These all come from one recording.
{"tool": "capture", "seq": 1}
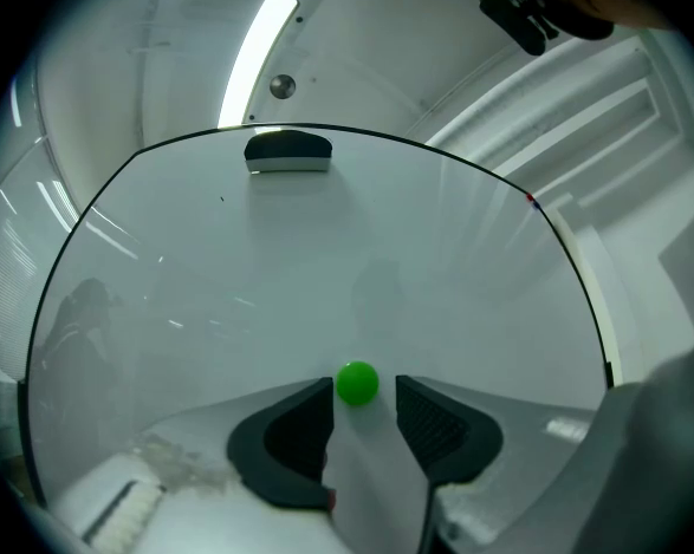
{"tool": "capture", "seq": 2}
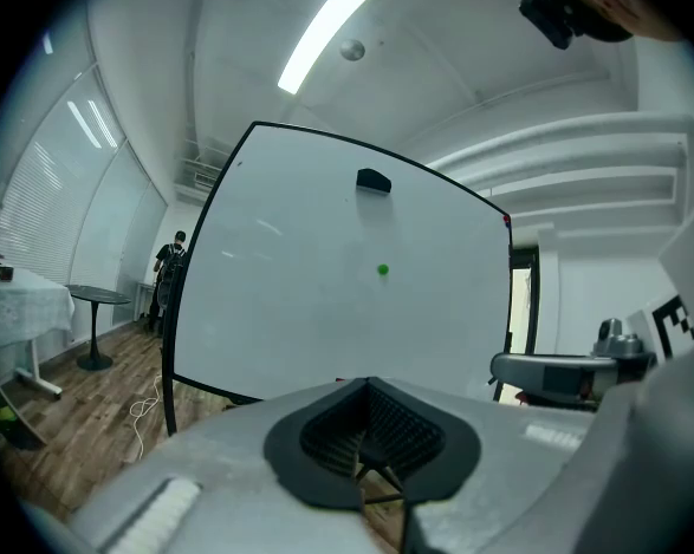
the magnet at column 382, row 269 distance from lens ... 52.7 cm.
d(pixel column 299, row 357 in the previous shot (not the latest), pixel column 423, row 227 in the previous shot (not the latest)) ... 19.5 cm.
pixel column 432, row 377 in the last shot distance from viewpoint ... 51.0 cm.
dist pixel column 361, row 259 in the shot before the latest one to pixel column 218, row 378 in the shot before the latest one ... 15.4 cm.
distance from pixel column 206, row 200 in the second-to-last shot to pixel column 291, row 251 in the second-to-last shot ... 14.2 cm.
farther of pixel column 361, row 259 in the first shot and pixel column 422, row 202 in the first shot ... Pixel column 422, row 202 in the first shot.
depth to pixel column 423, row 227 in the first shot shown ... 20.5 cm.
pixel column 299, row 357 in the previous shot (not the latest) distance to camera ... 12.0 cm.
